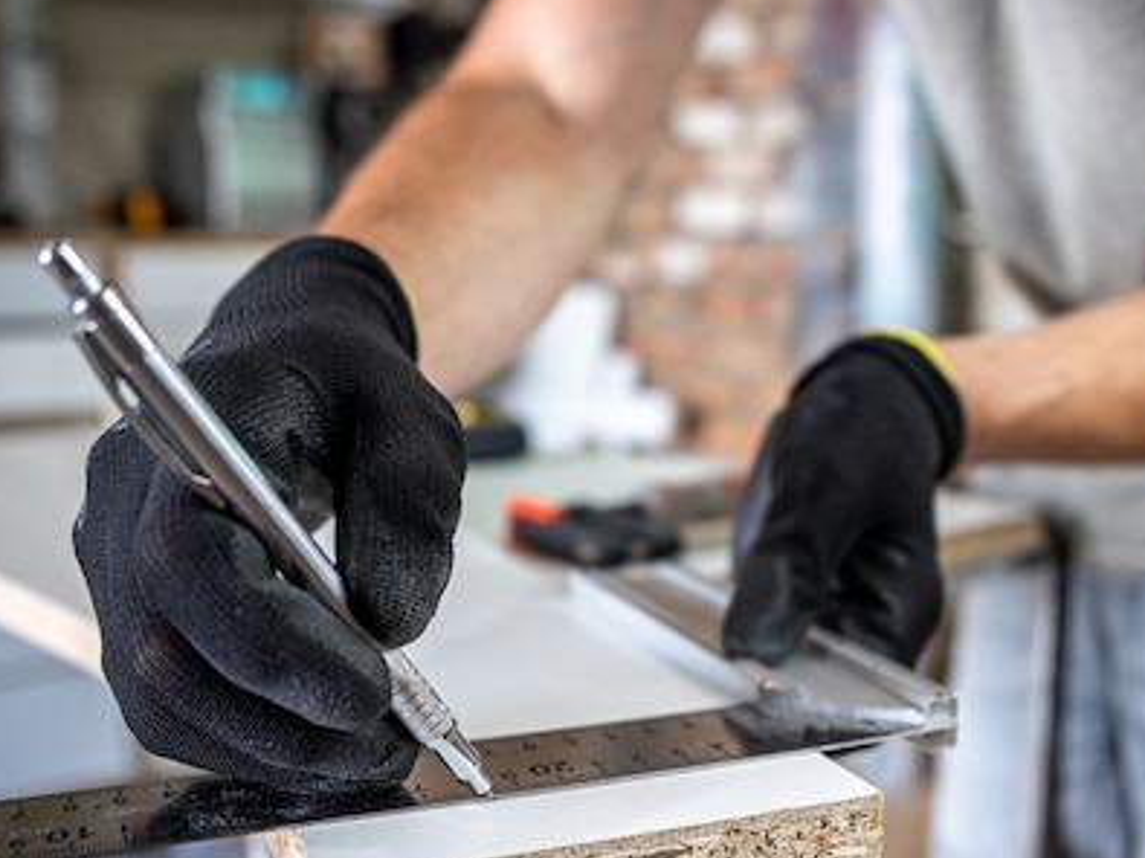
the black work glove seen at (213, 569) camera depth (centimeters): 44.3
